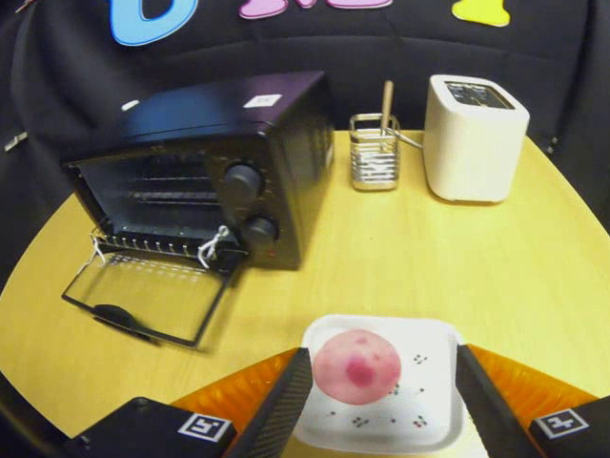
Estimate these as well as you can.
- depth to the round pink food at [357, 366]: 26.3 centimeters
- camera-nearest of point [490, 245] and point [392, 190]: point [490, 245]
- farther of the yellow wooden desk at [437, 269] and point [545, 133]: point [545, 133]
- the round pink food at [357, 366] distance from the yellow wooden desk at [437, 269]: 15.9 centimeters
- the white square plate at [427, 426] camera range: 20.3 centimeters
- range point [490, 245] to the white square plate at [427, 426]: 26.3 centimeters
- camera proximity point [442, 336] vs point [376, 134]: point [442, 336]
- distant one of point [295, 187], point [390, 457]: point [295, 187]
